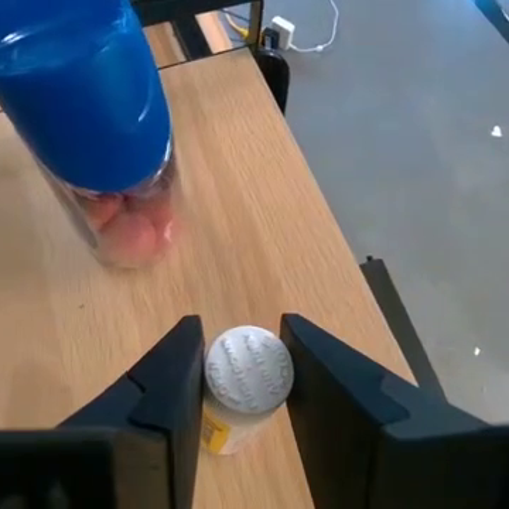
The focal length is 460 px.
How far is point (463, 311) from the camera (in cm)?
118.4
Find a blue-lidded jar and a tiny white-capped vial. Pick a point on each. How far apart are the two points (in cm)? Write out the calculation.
Blue-lidded jar: pixel (89, 105), depth ≈ 10.2 cm
Tiny white-capped vial: pixel (248, 371), depth ≈ 8.7 cm
Offset in the image plane ≈ 6.5 cm
Depth offset = 10.2 - 8.7 = 1.5 cm
Straight-line distance = √(offset in the image plane² + depth offset²) = √(6.5² + 1.5²) = 6.7 cm
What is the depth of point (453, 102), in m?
1.456
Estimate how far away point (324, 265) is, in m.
0.175
